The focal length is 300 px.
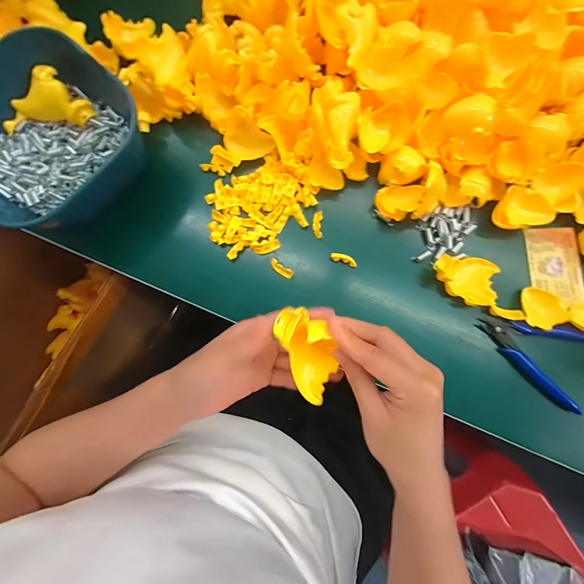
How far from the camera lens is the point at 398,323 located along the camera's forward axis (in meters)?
0.322

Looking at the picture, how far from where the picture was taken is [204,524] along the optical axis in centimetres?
22.2

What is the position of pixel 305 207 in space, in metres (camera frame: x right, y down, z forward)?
(0.015, -0.097, 0.343)

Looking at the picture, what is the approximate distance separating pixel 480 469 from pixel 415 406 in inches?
21.74

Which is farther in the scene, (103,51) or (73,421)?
(103,51)

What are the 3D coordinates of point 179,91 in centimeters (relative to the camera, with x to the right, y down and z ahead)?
(-12.2, -21.8, 32.2)

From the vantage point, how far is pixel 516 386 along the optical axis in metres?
0.319

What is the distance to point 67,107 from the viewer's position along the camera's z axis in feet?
1.038

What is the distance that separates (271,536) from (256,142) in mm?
406

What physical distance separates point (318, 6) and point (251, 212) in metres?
0.211

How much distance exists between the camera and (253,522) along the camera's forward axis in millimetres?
256

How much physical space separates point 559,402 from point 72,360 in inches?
21.66

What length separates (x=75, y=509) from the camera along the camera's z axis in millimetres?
194

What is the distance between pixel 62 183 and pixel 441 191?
0.397 meters

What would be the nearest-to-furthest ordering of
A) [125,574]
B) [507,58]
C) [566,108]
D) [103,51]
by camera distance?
1. [125,574]
2. [507,58]
3. [566,108]
4. [103,51]

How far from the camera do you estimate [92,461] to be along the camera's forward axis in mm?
242

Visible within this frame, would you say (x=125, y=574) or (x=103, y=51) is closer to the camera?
(x=125, y=574)

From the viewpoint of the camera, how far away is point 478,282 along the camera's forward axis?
0.311 metres

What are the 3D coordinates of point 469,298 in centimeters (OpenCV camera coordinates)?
(18.3, 0.7, 30.5)

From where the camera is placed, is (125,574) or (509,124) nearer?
(125,574)

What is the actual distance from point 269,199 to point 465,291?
0.232m

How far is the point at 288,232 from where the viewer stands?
1.103 ft

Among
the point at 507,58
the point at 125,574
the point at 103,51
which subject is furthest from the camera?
the point at 103,51
